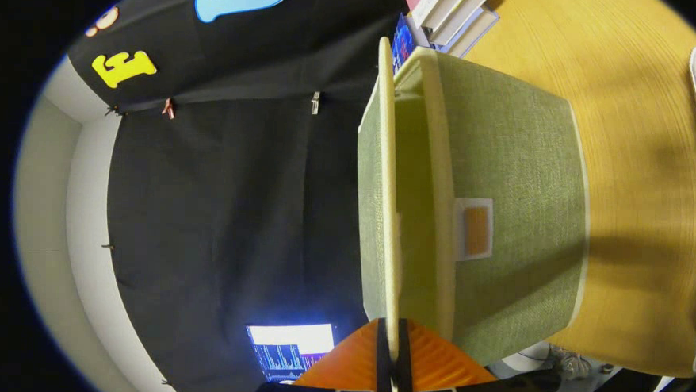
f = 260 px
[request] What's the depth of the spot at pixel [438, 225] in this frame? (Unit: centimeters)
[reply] about 13.7 centimeters
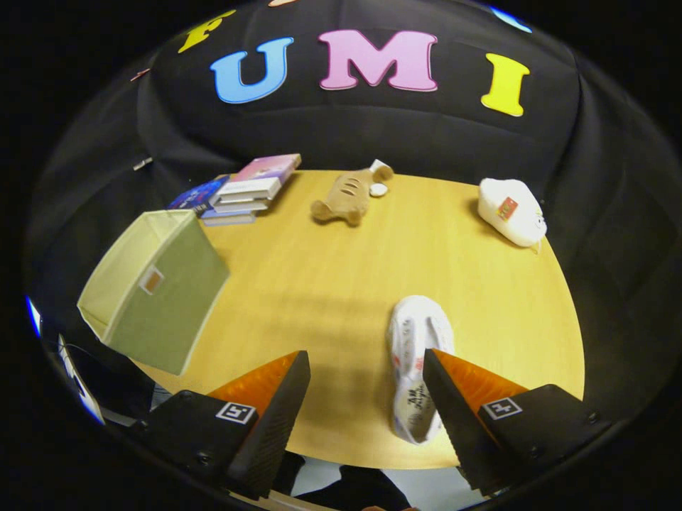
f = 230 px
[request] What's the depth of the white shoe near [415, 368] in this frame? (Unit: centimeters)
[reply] about 21.8 centimeters
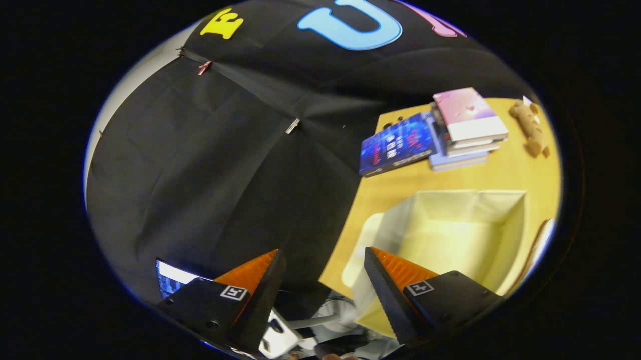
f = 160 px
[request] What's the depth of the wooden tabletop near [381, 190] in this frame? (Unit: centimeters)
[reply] about 50.6 centimeters
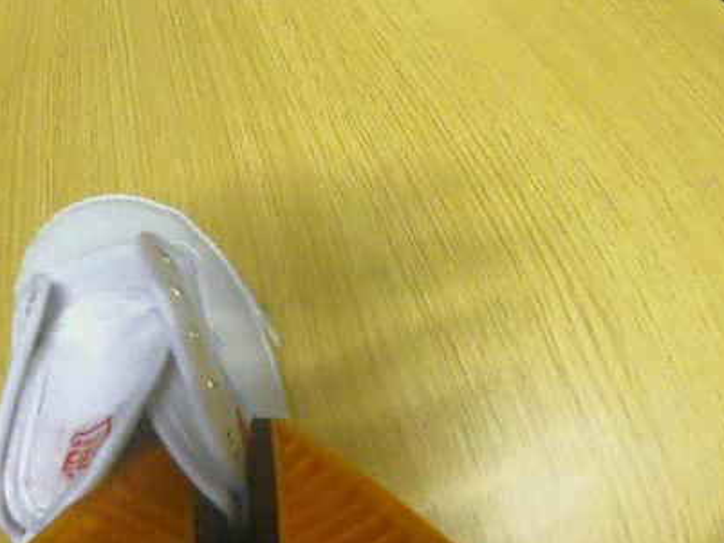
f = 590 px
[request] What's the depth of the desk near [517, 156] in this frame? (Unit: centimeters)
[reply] about 25.6 centimeters
